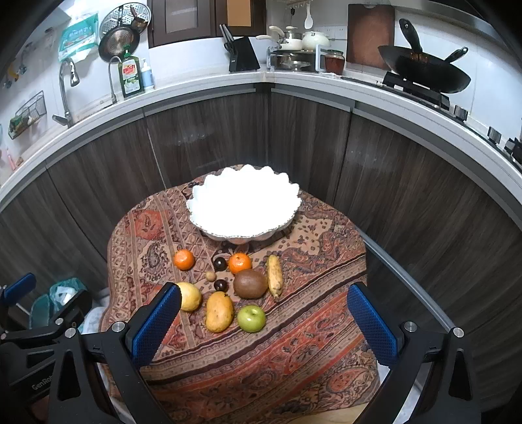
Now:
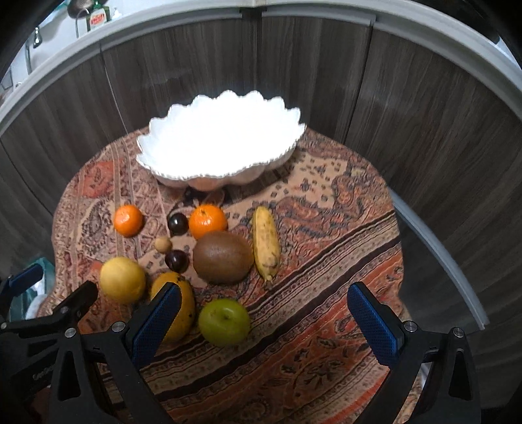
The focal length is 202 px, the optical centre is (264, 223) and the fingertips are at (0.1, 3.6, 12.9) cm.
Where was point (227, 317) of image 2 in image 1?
[254, 314]
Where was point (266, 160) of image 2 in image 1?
[275, 227]
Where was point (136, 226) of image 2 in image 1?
[191, 264]
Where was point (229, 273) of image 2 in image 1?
[254, 293]
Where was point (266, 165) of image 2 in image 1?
[276, 229]
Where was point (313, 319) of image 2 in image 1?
[301, 319]
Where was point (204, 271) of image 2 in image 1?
[240, 291]
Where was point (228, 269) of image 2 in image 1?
[253, 290]
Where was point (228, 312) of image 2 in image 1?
[254, 311]
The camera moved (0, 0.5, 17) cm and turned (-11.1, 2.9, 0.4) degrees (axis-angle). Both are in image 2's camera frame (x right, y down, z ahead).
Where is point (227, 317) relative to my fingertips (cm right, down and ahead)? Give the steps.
Same point in image 1: (254, 314)
Lens distortion: small
Without the rotation = (254, 314) rotated by (11.1, -2.9, -0.4) degrees = (245, 271)
Shift in y = 271 − 317 = -46 px
Pixels from centre = 271 − 223 = 48 px
Depth = (focal length × move down − pixels from centre × move ahead) ÷ shift = (202 × 0.5 − 48 × 17) ÷ (-46) = (101 − 816) ÷ (-46) = -715 ÷ (-46) = 15.5 cm
Right of the camera ≈ -3.1 cm
Down from the camera ≈ 7.9 cm
From the fingertips = (right, down, depth) − fingertips = (-3.1, 7.9, 15.5) − (0.1, 3.6, 12.9) = (-3.2, 4.3, 2.6) cm
Between the fingers? no
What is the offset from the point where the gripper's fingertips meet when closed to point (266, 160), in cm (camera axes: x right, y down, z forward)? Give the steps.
Same point in image 1: (275, 227)
Lens distortion: too large to triangulate
Estimated depth ≈ 24.2 cm
Right of the camera ≈ 0.2 cm
Down from the camera ≈ -7.9 cm
From the fingertips = (right, down, depth) − fingertips = (0.2, -7.9, 24.2) − (0.1, 3.6, 12.9) = (0.1, -11.5, 11.3) cm
Between the fingers? no
